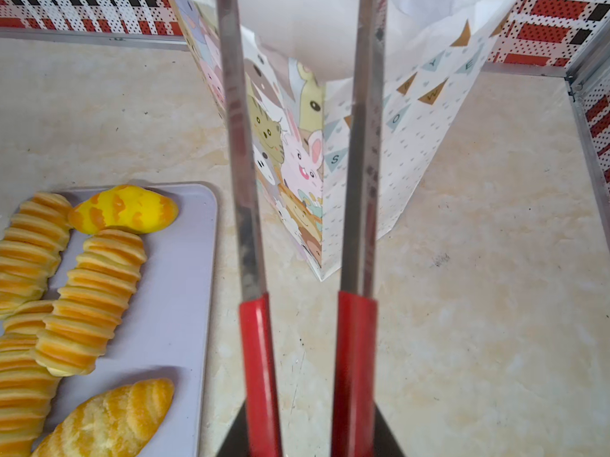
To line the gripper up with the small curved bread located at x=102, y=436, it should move 18.0 centimeters to the left and 18.8 centimeters down.
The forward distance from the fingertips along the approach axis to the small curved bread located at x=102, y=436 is 10.1 centimeters.
